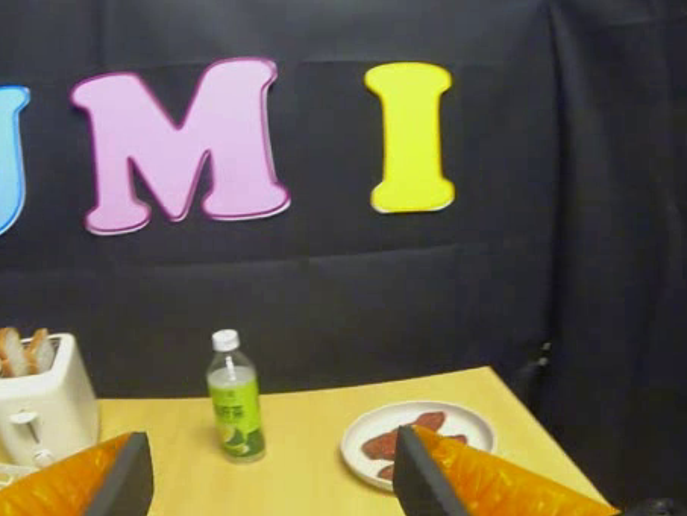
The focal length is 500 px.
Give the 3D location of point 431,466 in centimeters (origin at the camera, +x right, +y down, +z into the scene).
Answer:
(2.5, 6.3, 11.9)

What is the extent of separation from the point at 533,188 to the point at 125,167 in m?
0.771

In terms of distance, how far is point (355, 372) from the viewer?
0.930 meters

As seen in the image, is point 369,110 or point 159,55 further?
point 369,110

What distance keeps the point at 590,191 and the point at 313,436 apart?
2.406 feet

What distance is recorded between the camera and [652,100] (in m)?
0.730

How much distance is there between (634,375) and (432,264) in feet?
1.616

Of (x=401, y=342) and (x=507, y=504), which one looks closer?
(x=507, y=504)

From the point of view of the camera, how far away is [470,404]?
74.4 cm

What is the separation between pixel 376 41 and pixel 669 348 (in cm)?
83.5

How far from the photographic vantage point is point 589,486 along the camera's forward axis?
48.5cm

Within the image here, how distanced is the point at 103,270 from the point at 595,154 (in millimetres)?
957

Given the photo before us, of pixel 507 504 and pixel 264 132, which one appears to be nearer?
pixel 507 504

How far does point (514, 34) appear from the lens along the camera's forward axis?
873 millimetres

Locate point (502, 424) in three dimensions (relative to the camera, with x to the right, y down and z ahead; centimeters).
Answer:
(24.0, 27.8, 66.8)

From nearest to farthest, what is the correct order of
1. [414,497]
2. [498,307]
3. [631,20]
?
[414,497] < [631,20] < [498,307]

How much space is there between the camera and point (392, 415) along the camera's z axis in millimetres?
692

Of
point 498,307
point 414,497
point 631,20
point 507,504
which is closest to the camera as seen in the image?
point 507,504

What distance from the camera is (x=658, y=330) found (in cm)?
78.6

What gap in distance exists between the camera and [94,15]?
0.687 metres

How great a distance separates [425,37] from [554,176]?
1.354 ft

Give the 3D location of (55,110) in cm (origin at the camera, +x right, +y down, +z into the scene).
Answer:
(-48.3, -28.9, 70.6)

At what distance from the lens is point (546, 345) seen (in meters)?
1.040
